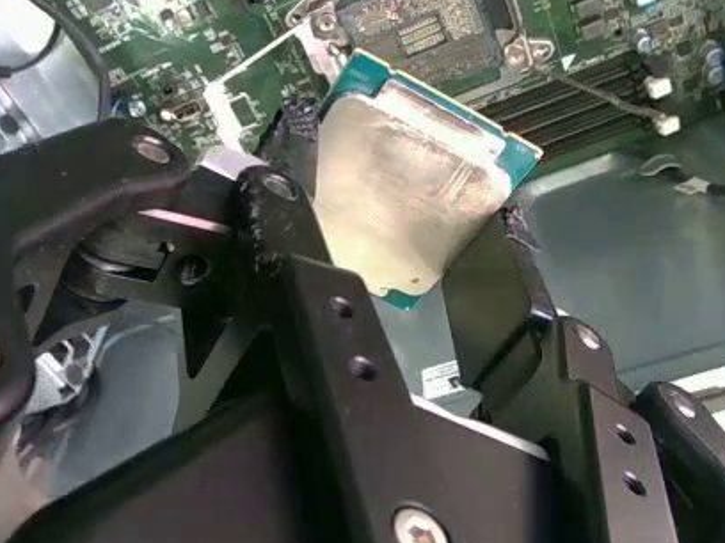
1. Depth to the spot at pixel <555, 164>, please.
Approximately 0.341 m.
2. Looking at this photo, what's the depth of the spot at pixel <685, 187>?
Approximately 0.303 m.
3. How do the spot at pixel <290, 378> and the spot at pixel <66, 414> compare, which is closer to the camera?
The spot at pixel <290, 378>.
